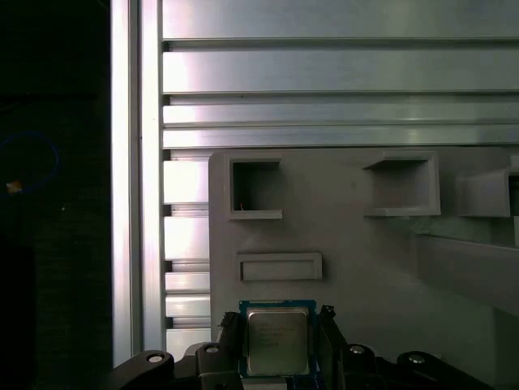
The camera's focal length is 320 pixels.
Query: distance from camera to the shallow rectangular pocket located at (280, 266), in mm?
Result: 215 millimeters.
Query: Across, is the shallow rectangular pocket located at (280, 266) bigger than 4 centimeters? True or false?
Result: False.
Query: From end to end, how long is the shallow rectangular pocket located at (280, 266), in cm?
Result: 5.5 centimeters.
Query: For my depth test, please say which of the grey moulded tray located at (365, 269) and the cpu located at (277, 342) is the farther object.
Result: The grey moulded tray.
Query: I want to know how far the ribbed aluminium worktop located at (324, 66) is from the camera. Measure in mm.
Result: 236 millimeters.
